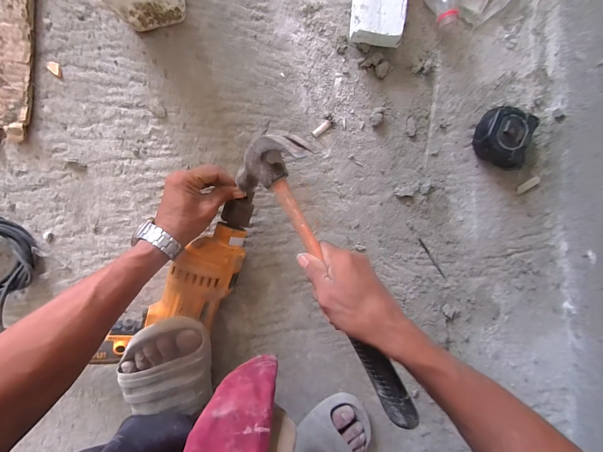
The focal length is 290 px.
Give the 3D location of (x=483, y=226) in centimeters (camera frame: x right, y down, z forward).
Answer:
(30.6, 0.1, 48.6)

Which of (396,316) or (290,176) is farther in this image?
(290,176)

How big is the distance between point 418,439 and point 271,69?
657mm

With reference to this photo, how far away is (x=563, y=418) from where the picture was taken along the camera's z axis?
520 mm

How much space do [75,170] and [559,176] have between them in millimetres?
766

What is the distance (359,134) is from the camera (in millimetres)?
460

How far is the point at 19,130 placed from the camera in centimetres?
40.6

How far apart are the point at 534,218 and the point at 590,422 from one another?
364 mm

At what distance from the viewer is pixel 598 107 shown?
42.0cm

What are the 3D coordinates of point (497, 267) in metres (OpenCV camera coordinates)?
(0.336, 0.070, 0.495)

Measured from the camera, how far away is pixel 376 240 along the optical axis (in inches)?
18.73

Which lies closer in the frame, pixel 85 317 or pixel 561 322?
pixel 85 317

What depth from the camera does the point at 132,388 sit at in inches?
14.40

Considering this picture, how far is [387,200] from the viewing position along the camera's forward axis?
0.470 m

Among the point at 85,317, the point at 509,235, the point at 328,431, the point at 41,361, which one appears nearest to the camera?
the point at 41,361

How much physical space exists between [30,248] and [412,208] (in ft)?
1.894

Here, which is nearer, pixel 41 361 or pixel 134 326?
pixel 41 361

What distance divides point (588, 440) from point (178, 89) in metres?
0.900

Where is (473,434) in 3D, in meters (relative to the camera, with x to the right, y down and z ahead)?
(0.146, 0.177, 0.246)

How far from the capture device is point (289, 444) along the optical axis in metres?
0.255

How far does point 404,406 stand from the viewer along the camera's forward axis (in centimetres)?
28.4

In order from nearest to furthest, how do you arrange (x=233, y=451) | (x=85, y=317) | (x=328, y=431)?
(x=233, y=451) → (x=85, y=317) → (x=328, y=431)

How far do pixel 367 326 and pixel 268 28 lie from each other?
445 millimetres
